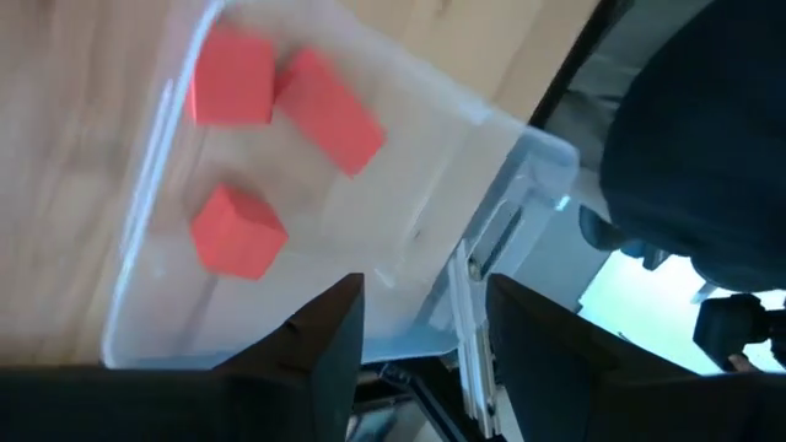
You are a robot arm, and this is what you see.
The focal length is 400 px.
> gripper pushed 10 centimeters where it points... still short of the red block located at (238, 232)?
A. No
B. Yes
A. No
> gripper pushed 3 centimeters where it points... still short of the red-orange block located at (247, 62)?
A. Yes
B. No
A. Yes
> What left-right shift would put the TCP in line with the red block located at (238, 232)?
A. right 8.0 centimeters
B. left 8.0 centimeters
B. left 8.0 centimeters
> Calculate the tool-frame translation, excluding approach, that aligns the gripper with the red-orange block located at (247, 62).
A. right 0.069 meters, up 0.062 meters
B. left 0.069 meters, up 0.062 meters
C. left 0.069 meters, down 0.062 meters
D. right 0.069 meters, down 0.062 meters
B. left 0.069 meters, up 0.062 meters
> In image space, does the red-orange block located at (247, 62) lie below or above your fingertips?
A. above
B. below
A. above
